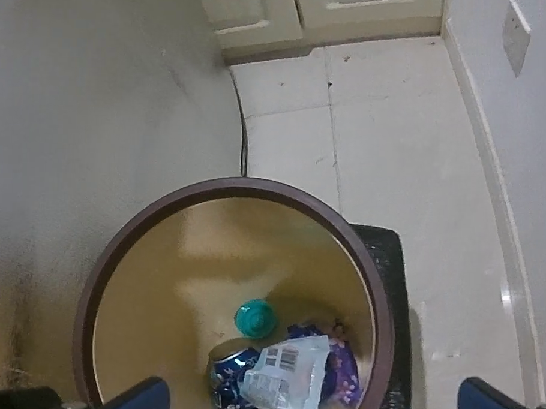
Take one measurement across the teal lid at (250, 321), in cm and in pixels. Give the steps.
Actual size ≈ 5.1 cm
Edges: (238, 330), (271, 308)
Size in pixels = √((271 - 238)² + (330 - 308)²) = 40 px
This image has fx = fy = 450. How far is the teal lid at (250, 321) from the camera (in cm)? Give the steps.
Depth = focal length · actual size / size in pixels = 450 · 5.1 / 40 = 57.4 cm
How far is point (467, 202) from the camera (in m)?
0.870
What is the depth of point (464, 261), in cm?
83.5
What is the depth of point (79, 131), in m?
0.412
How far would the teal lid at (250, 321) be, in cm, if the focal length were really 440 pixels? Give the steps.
Depth = focal length · actual size / size in pixels = 440 · 5.1 / 40 = 56.1 cm
